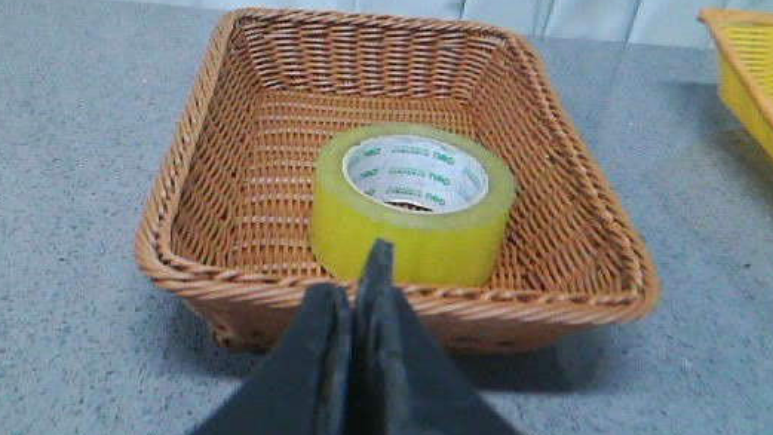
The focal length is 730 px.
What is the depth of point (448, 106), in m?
0.597
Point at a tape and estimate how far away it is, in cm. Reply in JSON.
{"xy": [425, 189], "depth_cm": 44.4}
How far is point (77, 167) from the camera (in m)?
0.487
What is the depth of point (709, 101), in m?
0.688
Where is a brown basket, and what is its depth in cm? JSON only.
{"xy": [290, 77], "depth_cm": 59.3}
